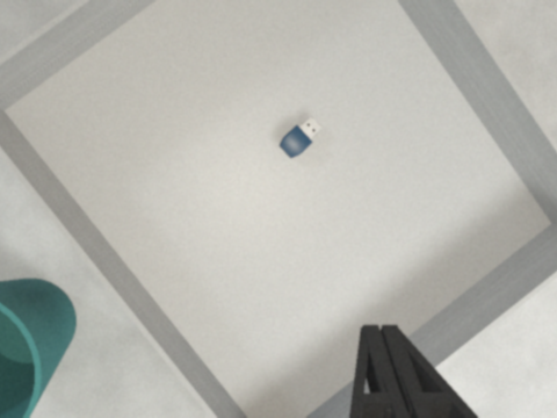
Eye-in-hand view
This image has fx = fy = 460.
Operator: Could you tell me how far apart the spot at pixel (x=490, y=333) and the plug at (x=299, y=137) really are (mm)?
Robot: ~212 millimetres
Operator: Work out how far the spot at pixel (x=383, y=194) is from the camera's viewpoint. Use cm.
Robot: ~34.5 centimetres
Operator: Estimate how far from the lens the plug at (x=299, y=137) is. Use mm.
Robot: ~327 millimetres
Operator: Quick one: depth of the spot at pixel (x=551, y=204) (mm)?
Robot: ~344 millimetres
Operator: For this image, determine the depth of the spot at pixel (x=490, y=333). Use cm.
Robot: ~36.2 centimetres
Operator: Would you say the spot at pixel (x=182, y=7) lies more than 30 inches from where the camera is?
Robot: no
